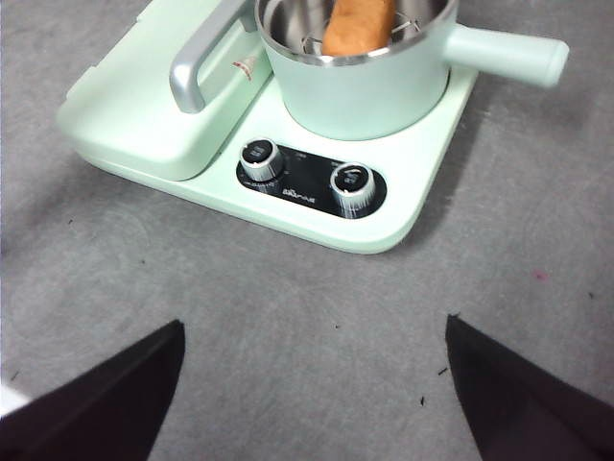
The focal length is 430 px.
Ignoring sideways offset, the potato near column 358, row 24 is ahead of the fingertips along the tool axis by 10 inches.
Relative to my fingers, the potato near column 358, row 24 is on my right.
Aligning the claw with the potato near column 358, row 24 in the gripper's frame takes 1 inch to the right and 4 inches up.
